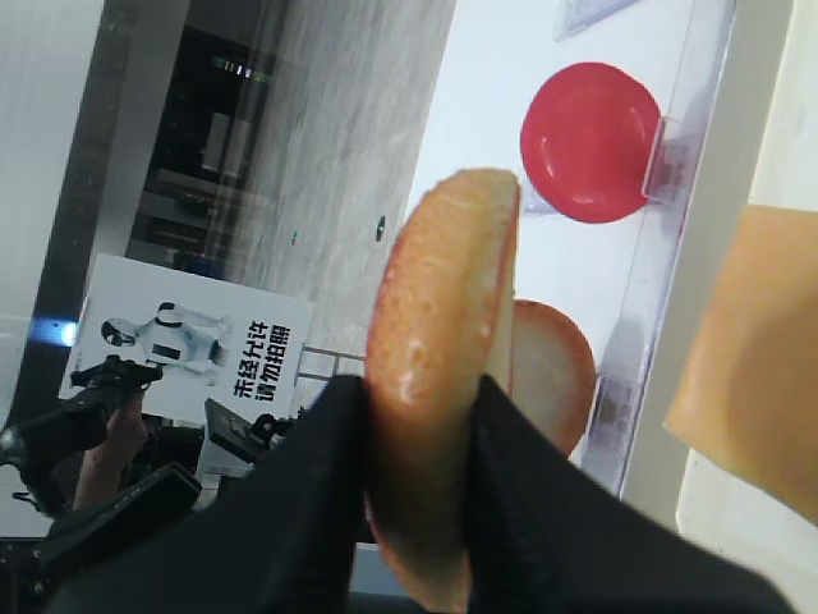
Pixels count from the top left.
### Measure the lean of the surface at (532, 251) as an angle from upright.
About 90°.

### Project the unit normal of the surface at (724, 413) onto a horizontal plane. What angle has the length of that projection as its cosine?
About 88°.

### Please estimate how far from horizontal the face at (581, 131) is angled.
About 85°.

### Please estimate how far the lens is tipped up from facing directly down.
About 71°.

